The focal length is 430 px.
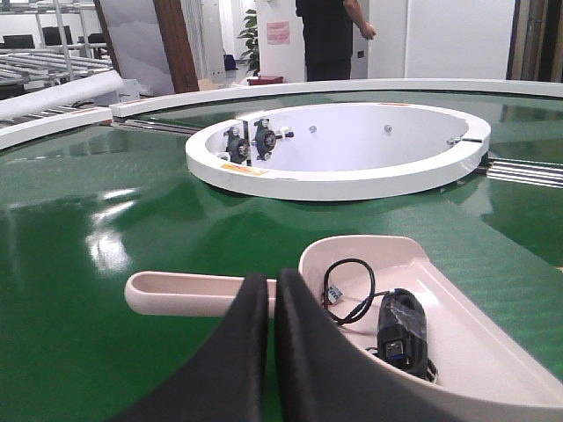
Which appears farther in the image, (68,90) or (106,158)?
(68,90)

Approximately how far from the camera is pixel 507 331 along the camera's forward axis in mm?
359

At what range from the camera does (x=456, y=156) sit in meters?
0.675

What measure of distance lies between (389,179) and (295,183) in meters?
0.134

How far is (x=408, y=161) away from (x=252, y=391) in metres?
1.091

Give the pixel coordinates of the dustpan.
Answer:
[413,290]

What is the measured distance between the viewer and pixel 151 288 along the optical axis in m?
0.301

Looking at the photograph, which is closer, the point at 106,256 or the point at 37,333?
the point at 37,333

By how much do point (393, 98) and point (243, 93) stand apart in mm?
570

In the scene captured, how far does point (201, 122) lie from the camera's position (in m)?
1.291

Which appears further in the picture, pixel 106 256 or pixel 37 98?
pixel 37 98

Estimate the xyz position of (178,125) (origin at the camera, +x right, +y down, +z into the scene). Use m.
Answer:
(-0.259, -0.201, 1.276)

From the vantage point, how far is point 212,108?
1506 mm

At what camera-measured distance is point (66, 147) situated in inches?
43.00

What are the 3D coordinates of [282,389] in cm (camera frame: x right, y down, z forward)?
(0.4, 4.9, 10.9)

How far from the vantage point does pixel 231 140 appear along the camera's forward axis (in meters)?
1.005

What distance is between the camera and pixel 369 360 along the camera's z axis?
0.249 feet

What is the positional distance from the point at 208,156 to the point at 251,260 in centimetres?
32.5
